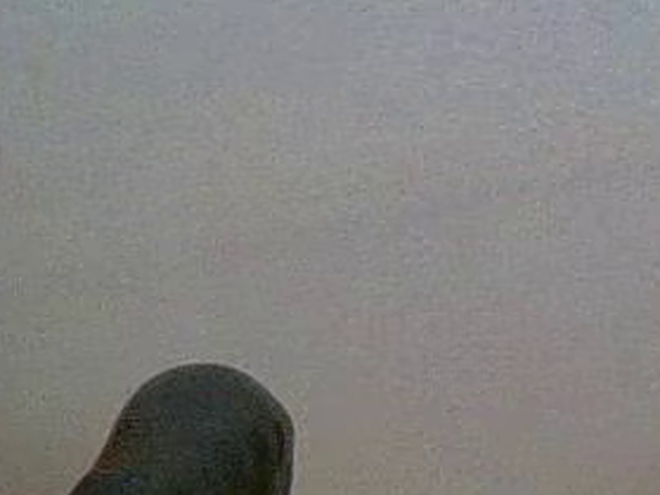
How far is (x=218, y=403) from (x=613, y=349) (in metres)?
0.376

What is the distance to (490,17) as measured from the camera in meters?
0.361

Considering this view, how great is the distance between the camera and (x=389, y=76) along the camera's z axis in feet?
1.194

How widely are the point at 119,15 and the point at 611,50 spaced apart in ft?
0.590

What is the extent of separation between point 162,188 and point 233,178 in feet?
0.082

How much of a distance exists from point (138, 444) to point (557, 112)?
0.324 metres

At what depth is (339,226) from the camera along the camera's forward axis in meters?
0.386

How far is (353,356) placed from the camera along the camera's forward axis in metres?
0.415

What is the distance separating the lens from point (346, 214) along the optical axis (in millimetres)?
385

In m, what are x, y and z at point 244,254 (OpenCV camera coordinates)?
(-0.031, 0.003, 0.385)

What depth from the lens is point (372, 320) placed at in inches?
16.09

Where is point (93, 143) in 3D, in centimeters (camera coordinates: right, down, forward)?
(-7.9, -3.5, 35.7)

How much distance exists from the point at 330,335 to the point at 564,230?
0.356ft

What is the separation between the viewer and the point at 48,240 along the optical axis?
369 mm

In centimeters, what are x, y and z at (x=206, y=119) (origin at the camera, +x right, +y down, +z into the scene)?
(-4.2, -4.4, 35.9)

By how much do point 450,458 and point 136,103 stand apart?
0.701 feet

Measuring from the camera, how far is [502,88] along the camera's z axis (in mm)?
374

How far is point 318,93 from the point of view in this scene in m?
0.362
